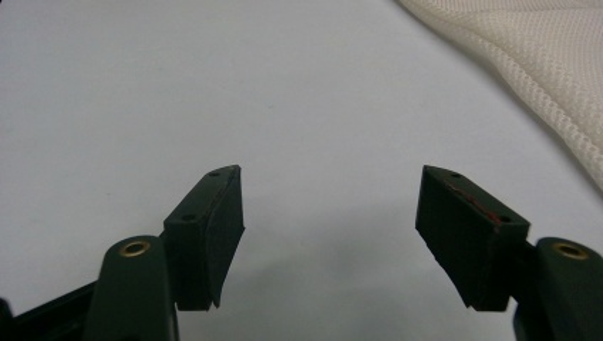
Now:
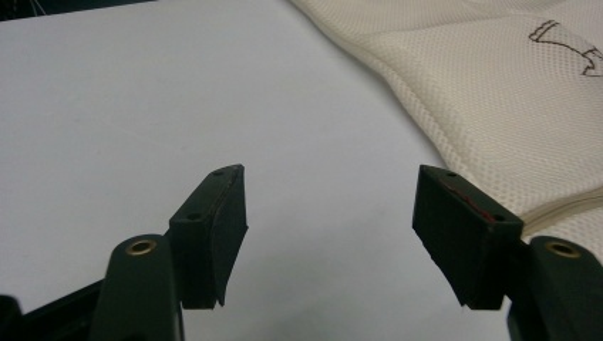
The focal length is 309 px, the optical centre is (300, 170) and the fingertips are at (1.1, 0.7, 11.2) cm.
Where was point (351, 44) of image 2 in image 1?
[449, 23]
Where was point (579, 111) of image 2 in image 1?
out of view
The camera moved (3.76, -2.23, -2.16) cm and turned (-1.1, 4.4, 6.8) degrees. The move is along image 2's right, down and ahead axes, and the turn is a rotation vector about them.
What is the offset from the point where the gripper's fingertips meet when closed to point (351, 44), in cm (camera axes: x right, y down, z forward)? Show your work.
In image 1: (449, 23)
Lens distortion: small
Corrected for the turn = (449, 23) rotated by (1.1, -4.4, -6.8) degrees = (404, 5)
Disparity in x = 404 - 351 = 53 px
Pixels from centre = 404 - 300 = 104 px
Depth = (focal length * move right - pixels from centre * move ahead) / disparity = (309 * 3.76 - 104 * (-2.16)) / 53 = (1161.84 - (-224.64)) / 53 = 1386.48 / 53 = 26.2 cm
Right of the camera = (x - centre x) * depth / focal length = (351 - 300) * 26.2 / 309 = 4.3 cm
Down from the camera = (y - centre y) * depth / focal length = (44 - 170) * 26.2 / 309 = -10.7 cm
Offset = (right, down, depth) - fingertips = (4.3, -10.7, 26.2) - (1.1, 0.7, 11.2) = (3.2, -11.4, 15.0) cm
Between the fingers? no
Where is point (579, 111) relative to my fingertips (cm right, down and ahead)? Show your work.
In image 1: out of view, so can't triangulate
Depth by eye ≈ 22.1 cm
Right of the camera ≈ 20.2 cm
Down from the camera ≈ -4.2 cm
Offset = (right, down, depth) - fingertips = (20.2, -4.2, 22.1) - (1.1, 0.7, 11.2) = (19.1, -4.9, 10.9) cm
Between the fingers? no
